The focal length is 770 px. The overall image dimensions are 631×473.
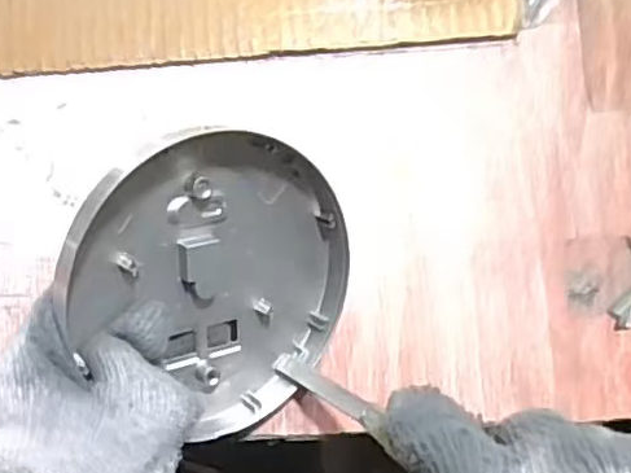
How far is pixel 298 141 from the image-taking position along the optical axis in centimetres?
39.3

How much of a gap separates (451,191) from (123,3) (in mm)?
192

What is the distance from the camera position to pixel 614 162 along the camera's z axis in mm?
406

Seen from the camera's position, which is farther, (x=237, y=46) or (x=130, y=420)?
(x=237, y=46)

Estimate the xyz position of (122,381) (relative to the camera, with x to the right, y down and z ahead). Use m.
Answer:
(-0.075, 0.057, 0.290)

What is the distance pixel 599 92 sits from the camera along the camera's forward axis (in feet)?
1.350

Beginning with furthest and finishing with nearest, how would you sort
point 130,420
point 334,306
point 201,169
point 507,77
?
point 507,77, point 334,306, point 201,169, point 130,420

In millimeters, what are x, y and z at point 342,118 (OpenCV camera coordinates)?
(12, -59, 400)

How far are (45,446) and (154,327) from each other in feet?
0.221

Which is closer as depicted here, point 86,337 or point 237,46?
point 86,337

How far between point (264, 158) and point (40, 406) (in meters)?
0.142

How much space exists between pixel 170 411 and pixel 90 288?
60 mm

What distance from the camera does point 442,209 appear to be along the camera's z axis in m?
0.396

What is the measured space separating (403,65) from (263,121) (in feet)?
0.249

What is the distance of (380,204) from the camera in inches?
15.52

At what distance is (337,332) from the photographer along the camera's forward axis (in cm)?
38.0

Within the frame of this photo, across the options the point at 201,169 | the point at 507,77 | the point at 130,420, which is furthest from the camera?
the point at 507,77

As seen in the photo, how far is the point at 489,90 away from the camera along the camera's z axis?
40.9 centimetres

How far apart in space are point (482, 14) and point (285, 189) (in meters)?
0.140

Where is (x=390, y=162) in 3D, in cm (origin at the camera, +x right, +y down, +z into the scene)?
(3.6, -3.6, 39.9)

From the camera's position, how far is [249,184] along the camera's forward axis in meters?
0.340

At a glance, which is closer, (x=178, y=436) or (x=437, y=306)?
(x=178, y=436)

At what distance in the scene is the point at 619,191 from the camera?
404mm
